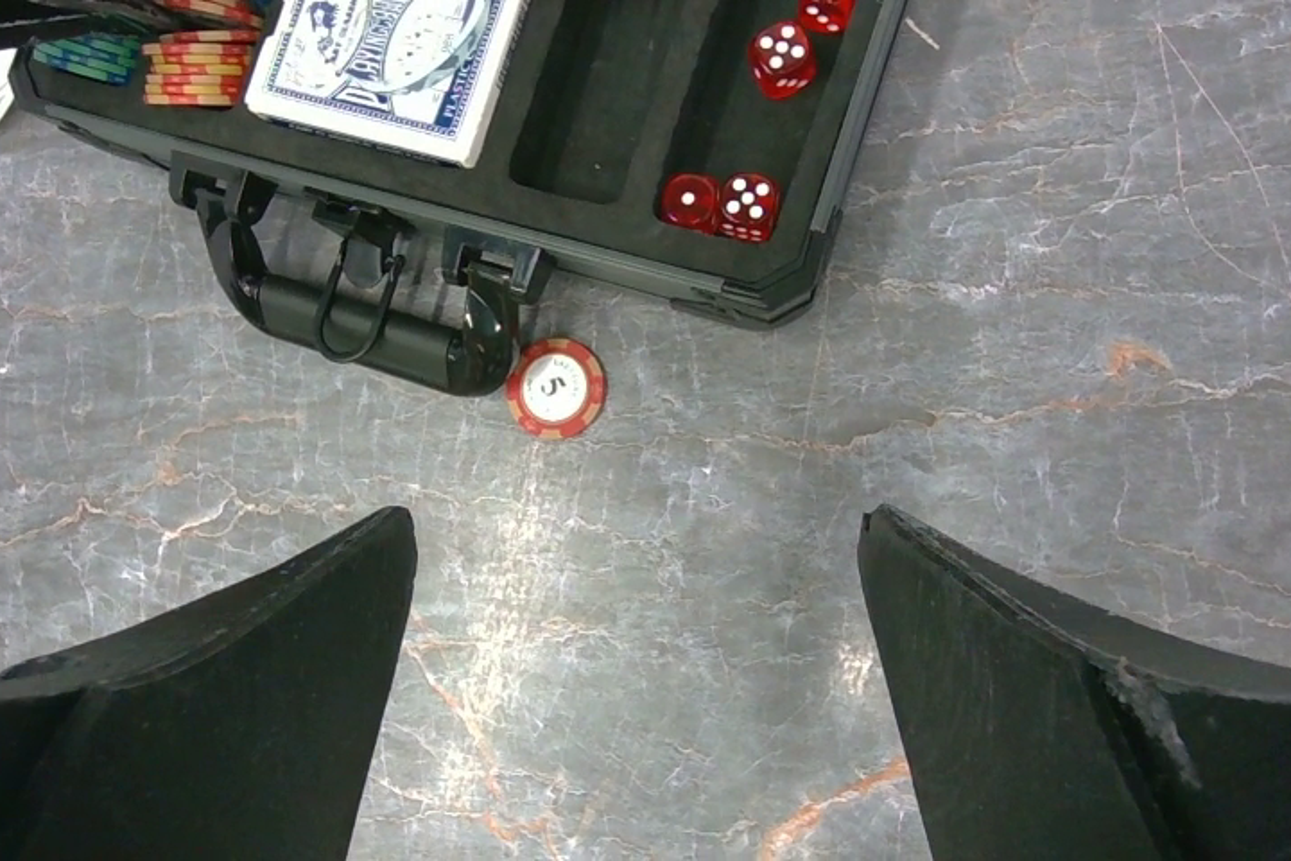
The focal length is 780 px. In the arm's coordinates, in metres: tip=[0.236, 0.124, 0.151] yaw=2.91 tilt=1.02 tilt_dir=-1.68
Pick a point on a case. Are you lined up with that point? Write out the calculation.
Case: at (633, 106)
Spot straight below the gripper: (717, 522)
Gap right in the picture: about -0.024 m
Gap up in the picture: about 0.145 m
Picture right, in the arm's axes = (cos(yaw), sin(yaw)) = (cos(2.91), sin(2.91)) = (-0.973, 0.230)
Picture up, in the arm's axes = (-sin(yaw), cos(yaw)) = (-0.230, -0.973)
Move = gap right * picture right + gap up * picture up = -0.024 * (-0.973, 0.230) + 0.145 * (-0.230, -0.973) = (-0.010, -0.147) m
Goal = tip + move = (0.236, 0.124) + (-0.010, -0.147) = (0.226, -0.023) m
Length of the move = sqrt((-0.010)^2 + (-0.147)^2) = 0.147 m
Lined up (within 0.02 m)? 0.147 >= 0.02, so no
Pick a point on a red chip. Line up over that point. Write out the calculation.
Red chip: at (554, 386)
Spot straight below the gripper: (717, 522)
Gap right in the picture: about -0.063 m
Gap up in the picture: about 0.053 m
Picture right, in the arm's axes = (cos(yaw), sin(yaw)) = (cos(2.91), sin(2.91)) = (-0.973, 0.230)
Picture up, in the arm's axes = (-sin(yaw), cos(yaw)) = (-0.230, -0.973)
Move = gap right * picture right + gap up * picture up = -0.063 * (-0.973, 0.230) + 0.053 * (-0.230, -0.973) = (0.049, -0.066) m
Goal = tip + move = (0.236, 0.124) + (0.049, -0.066) = (0.285, 0.058) m
Length of the move = sqrt(0.049^2 + (-0.066)^2) = 0.082 m
Lined up before the move (within 0.02 m)? 0.082 >= 0.02, so no
